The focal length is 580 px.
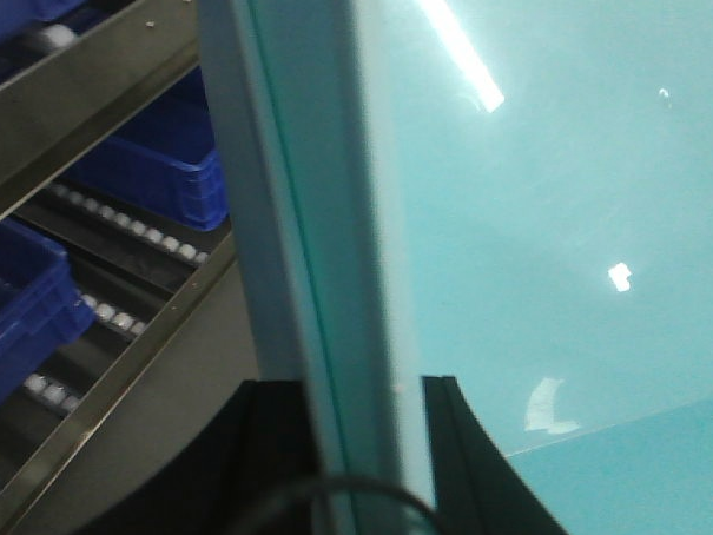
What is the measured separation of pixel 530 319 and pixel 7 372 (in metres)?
0.806

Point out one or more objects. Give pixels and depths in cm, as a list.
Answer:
- pale aqua bin (565,226): 20.1 cm

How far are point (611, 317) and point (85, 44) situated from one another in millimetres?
430

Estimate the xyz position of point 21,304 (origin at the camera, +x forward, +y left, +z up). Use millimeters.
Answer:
(750, 435, -48)

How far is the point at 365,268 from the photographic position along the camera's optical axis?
7.8 centimetres

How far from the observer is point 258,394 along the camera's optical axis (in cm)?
9.8

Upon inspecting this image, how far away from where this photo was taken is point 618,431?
0.754 feet

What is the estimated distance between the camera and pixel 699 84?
0.201 metres

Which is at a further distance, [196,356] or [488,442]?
[196,356]

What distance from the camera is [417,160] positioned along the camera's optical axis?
0.570ft

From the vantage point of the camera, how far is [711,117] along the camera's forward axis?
0.669 feet

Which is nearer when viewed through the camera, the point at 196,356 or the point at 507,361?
the point at 507,361

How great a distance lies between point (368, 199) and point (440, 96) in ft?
0.354

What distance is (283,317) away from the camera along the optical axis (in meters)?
0.109

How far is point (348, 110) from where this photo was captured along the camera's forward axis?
0.073m

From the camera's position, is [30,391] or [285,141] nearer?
[285,141]

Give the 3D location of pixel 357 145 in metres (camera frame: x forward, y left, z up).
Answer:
(0.073, 0.000, 0.015)

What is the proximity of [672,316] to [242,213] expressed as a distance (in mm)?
165
